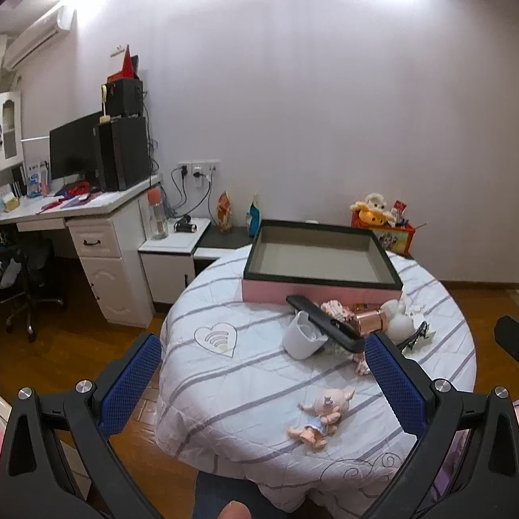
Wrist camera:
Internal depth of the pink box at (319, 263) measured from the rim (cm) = 5.3cm
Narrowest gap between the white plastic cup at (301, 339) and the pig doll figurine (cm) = 7.2cm
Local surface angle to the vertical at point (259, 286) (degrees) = 6 degrees
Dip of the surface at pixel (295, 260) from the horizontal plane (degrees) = 1 degree
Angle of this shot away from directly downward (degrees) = 58 degrees
